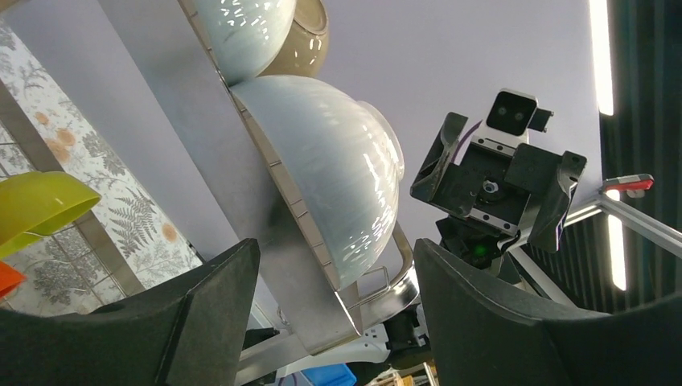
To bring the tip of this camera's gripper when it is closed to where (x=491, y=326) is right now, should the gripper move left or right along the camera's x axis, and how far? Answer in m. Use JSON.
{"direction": "right", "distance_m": 0.034}

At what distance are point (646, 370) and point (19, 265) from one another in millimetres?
547

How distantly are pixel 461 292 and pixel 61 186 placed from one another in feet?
1.286

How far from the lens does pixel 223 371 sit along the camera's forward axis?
4.06 inches

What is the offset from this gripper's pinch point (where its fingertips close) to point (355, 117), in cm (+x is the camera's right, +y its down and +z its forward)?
(0.8, -5.6, 1.2)

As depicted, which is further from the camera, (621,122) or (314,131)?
(621,122)

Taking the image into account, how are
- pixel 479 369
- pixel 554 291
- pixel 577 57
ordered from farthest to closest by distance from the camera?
pixel 554 291 > pixel 577 57 > pixel 479 369

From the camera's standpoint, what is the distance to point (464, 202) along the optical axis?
0.337 metres

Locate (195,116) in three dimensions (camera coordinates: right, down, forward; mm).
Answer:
(-66, -36, 153)

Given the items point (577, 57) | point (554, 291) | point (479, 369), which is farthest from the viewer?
point (554, 291)

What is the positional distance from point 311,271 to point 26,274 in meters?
0.424

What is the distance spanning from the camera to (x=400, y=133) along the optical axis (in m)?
0.749

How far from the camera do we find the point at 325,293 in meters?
0.178

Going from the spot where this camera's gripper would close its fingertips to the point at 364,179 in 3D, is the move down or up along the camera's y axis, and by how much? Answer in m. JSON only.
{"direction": "up", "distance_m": 0.026}

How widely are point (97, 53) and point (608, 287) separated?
4.247 m

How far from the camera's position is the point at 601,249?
3198mm

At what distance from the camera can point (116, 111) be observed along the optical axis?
2.123ft

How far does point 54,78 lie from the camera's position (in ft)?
1.902

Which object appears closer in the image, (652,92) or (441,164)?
(441,164)

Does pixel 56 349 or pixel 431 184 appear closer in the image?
pixel 56 349

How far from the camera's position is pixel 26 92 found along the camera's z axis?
20.17 inches

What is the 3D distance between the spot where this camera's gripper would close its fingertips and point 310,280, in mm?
38

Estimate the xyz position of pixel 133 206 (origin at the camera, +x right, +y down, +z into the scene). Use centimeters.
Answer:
(-37.9, 1.7, 62.3)

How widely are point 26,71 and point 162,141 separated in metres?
0.220

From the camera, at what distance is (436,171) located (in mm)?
320

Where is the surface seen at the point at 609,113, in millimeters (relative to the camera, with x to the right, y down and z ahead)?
(1810, -563, 2322)

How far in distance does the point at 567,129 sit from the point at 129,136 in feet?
3.066
